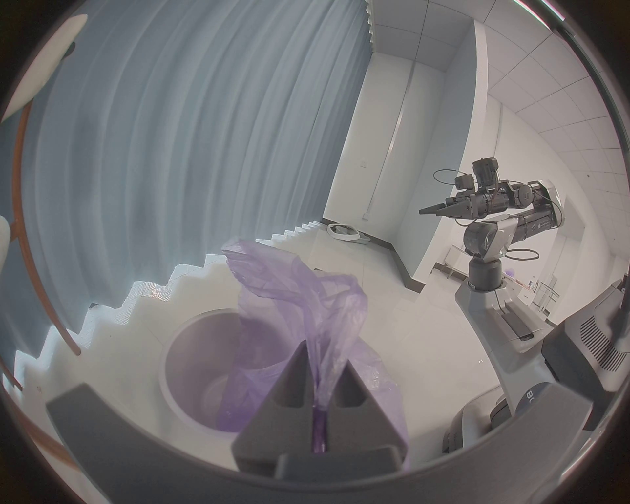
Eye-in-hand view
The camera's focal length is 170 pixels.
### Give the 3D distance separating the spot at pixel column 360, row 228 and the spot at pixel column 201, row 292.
199.5 cm

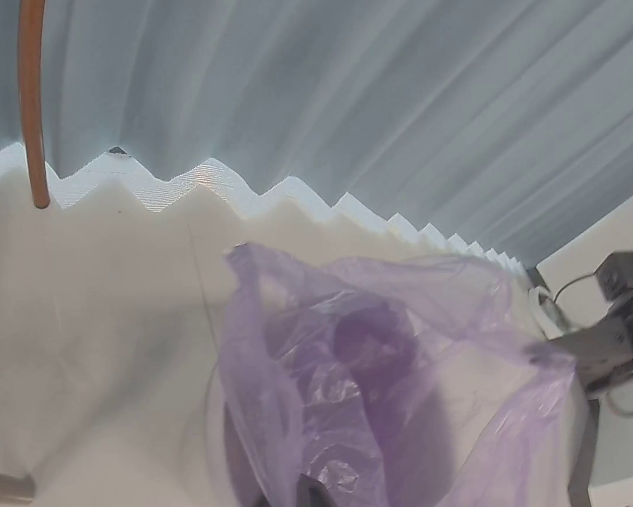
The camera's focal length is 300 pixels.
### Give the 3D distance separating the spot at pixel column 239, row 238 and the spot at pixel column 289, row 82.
29.4 cm

